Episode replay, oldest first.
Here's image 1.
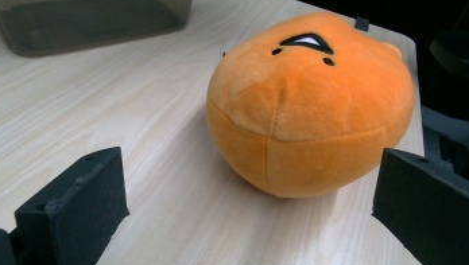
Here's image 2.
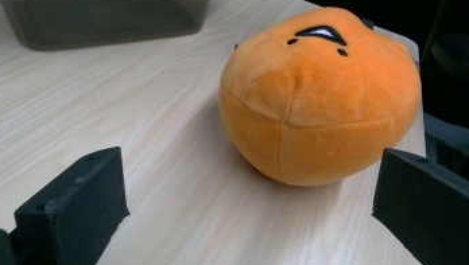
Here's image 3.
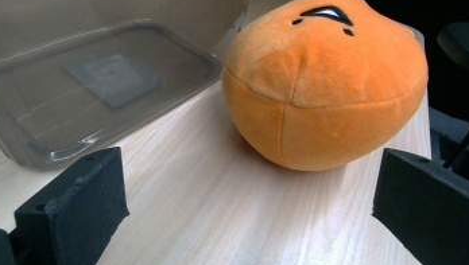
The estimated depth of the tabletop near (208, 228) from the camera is 17 centimetres.
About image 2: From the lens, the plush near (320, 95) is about 14 centimetres away.
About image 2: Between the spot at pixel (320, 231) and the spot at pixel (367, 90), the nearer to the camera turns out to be the spot at pixel (367, 90).
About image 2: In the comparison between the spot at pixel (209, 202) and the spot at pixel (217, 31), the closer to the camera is the spot at pixel (209, 202).
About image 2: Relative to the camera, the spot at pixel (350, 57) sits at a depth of 15 centimetres.
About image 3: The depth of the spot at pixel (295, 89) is 14 centimetres.
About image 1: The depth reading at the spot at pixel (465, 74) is 31 centimetres.
